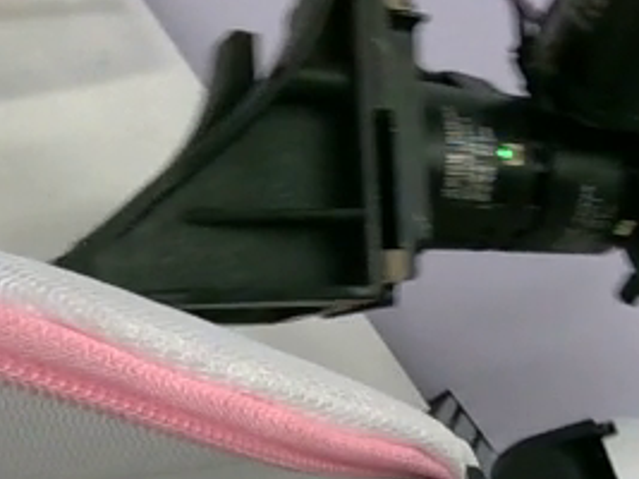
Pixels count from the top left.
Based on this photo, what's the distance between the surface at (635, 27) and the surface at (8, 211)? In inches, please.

About 12.3 in.

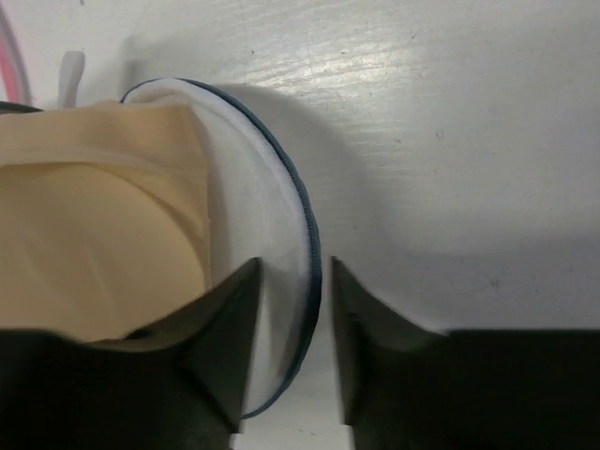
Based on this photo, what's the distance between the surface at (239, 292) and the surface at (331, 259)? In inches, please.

About 2.8 in.

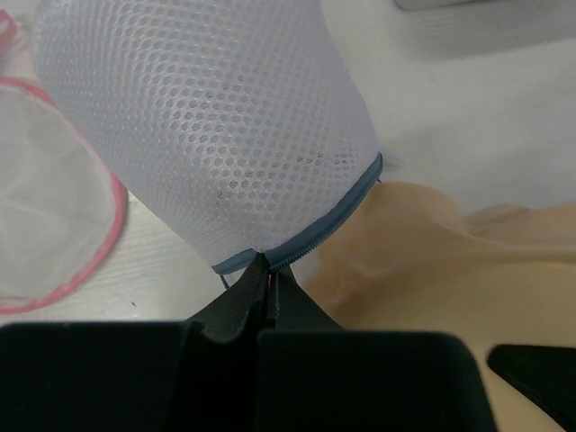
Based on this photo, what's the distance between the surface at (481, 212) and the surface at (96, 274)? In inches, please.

About 13.3 in.

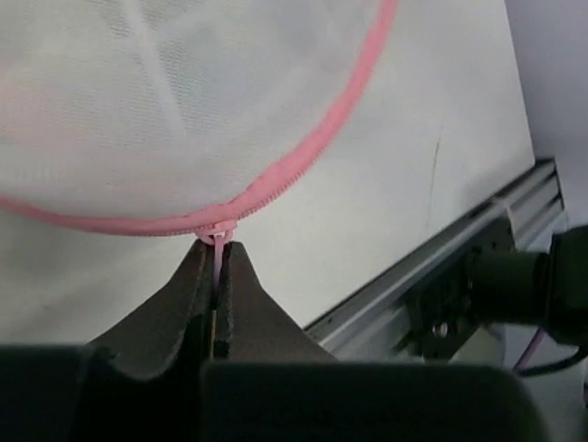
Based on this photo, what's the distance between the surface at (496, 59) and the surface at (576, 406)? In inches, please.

About 17.2 in.

